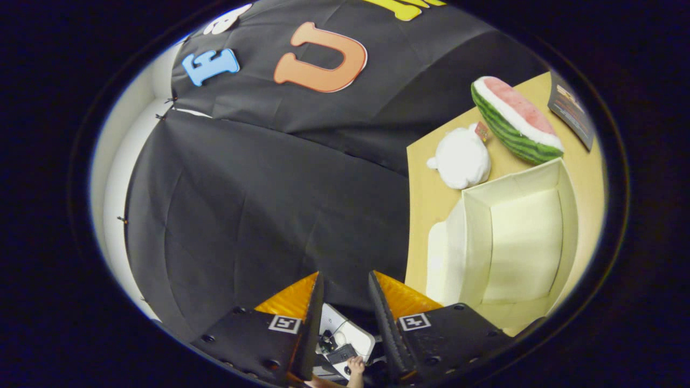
Can you estimate how far the wooden table @ (426,184) is from the white plush toy @ (462,159)? A rough figure will do. Answer in a sentence.
Measured point to point, the white plush toy @ (462,159) and the wooden table @ (426,184) are 21 centimeters apart.
How far are the spot at (274,284) and the cream fabric storage box @ (475,242) from each other? A rough figure will do. Answer in a sentence.
distance from the spot at (274,284) to the cream fabric storage box @ (475,242) is roughly 86 centimeters
Please tell me the depth of the wooden table @ (426,184) as seen from the camera. A rough figure will do. Answer in a sentence.
Measured from the camera, the wooden table @ (426,184) is 54 centimeters away.
Say the depth of the spot at (222,118). A rough figure will do. Answer in a sentence.
The spot at (222,118) lies at roughly 63 centimeters from the camera.
Tell me how far it is between the spot at (356,144) and the spot at (222,118). A rough figure will do. Answer in a sentence.
In the real scene, the spot at (356,144) and the spot at (222,118) are separated by 74 centimeters, point to point.
How far is the white plush toy @ (462,159) from where the picture was taken? A rough figure will do. Answer in a sentence.
Measured from the camera, the white plush toy @ (462,159) is 33 centimeters away.
How far does the camera sit from the cream fabric storage box @ (475,242)? A rough figure will do. Answer in a sentence.
The estimated depth of the cream fabric storage box @ (475,242) from the camera is 23 centimeters.
